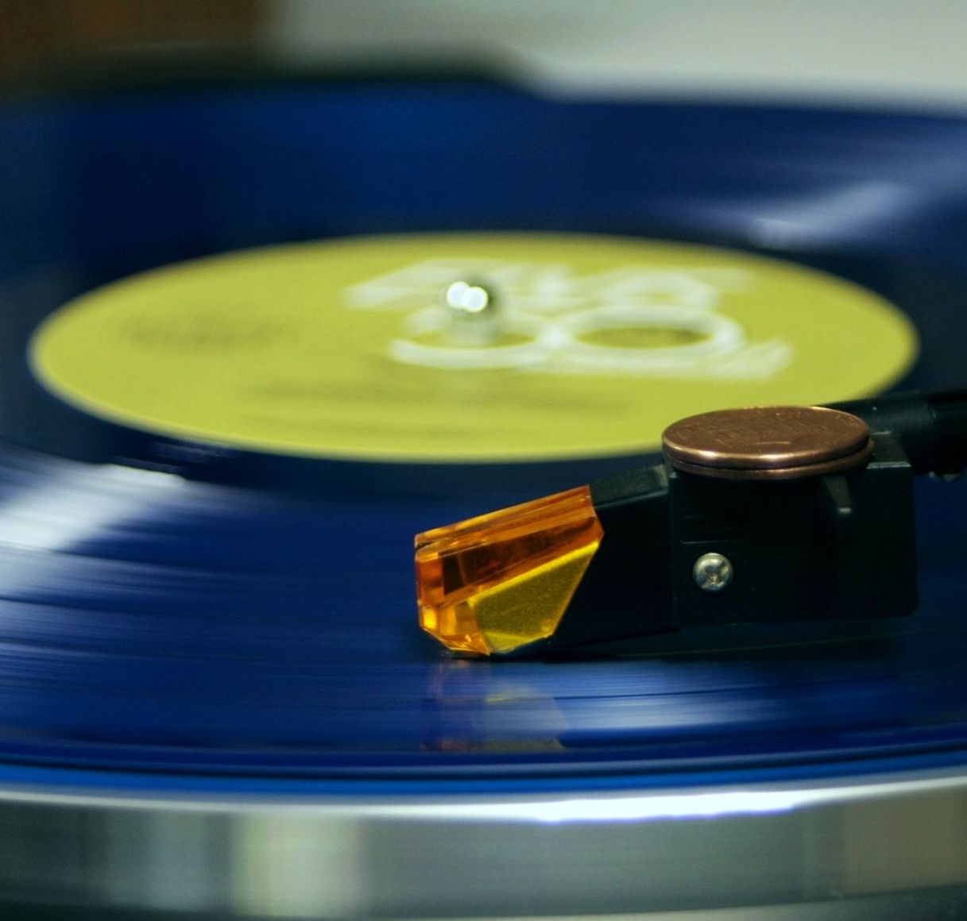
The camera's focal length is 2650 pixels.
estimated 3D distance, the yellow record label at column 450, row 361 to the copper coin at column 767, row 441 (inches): 4.2
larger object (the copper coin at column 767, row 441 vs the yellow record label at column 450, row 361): yellow record label
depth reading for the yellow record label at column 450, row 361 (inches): 12.7
